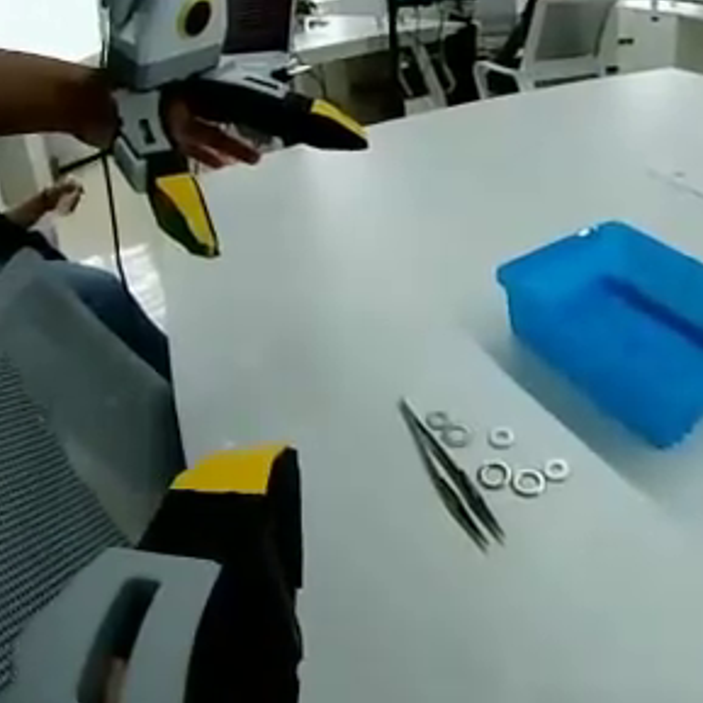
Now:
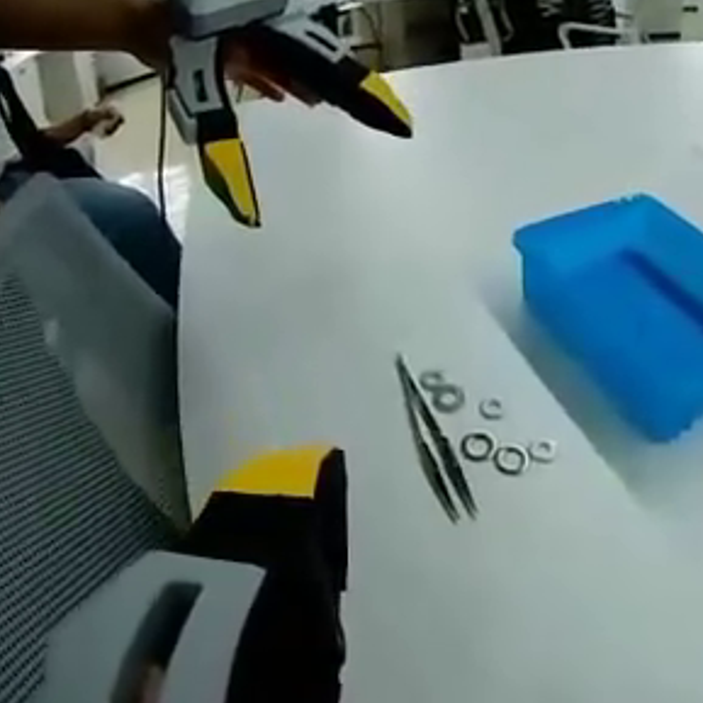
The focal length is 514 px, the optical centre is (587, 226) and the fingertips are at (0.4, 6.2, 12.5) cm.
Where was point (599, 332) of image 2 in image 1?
[594, 351]
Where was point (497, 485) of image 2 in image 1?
[518, 509]
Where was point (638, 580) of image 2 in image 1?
[667, 578]
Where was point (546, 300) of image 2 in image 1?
[535, 331]
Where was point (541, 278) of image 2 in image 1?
[528, 311]
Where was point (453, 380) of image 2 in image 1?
[458, 418]
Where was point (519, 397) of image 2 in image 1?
[525, 425]
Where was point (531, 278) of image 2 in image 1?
[518, 312]
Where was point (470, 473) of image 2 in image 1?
[491, 501]
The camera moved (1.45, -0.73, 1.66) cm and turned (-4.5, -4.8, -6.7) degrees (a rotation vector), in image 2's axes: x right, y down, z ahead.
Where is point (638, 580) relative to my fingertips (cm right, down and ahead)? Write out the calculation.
Same point in image 1: (667, 578)
Lens distortion: noticeable, but triangulation still works here
Corrected for the turn = (667, 578) rotated by (4.5, 4.8, 6.7) degrees = (668, 535)
Shift in y = 535 - 580 = -45 px
Pixels from centre = 535 - 226 = 309 px
Depth = (focal length * move down - pixels from centre * move ahead) / shift = (514 * (-0.73) - 309 * 1.66) / (-45) = (-375.22 - 512.94) / (-45) = -888.16 / (-45) = 19.7 cm
Right of the camera ~ 2.4 cm
Down from the camera ~ 16.4 cm
From the fingertips = (right, down, depth) - fingertips = (2.4, 16.4, 19.7) - (0.4, 6.2, 12.5) = (2.0, 10.2, 7.2) cm
Would the fingertips close on that exact spot? no
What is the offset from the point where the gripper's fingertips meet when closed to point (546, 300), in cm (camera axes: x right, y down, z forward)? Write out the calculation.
Same point in image 1: (535, 331)
Lens distortion: small
Corrected for the turn = (535, 331) rotated by (4.5, 4.8, 6.7) degrees = (569, 285)
Shift in x = 569 - 546 = 23 px
Pixels from centre = 569 - 587 = -18 px
Depth = (focal length * move right - pixels from centre * move ahead) / shift = (514 * 1.45 - (-18) * 1.66) / 23 = (745.3 - (-29.88)) / 23 = 775.18 / 23 = 33.7 cm
Right of the camera = (x - centre x) * depth / focal length = (546 - 587) * 33.7 / 514 = -2.7 cm
Down from the camera = (y - centre y) * depth / focal length = (300 - 226) * 33.7 / 514 = 4.9 cm
From the fingertips = (right, down, depth) - fingertips = (-2.7, 4.9, 33.7) - (0.4, 6.2, 12.5) = (-3.1, -1.3, 21.2) cm
Would the fingertips close on that exact spot? no
